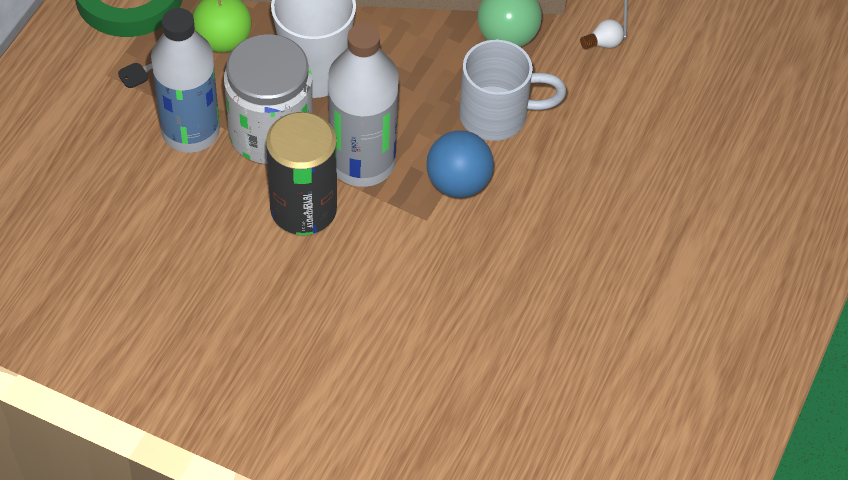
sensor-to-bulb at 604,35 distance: 6.6 ft
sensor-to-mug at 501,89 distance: 6.5 ft
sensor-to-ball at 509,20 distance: 6.5 ft
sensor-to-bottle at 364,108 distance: 6.0 ft
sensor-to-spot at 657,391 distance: 5.9 ft
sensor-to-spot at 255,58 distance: 6.1 ft
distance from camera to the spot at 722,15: 6.8 ft
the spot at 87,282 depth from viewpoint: 6.1 ft
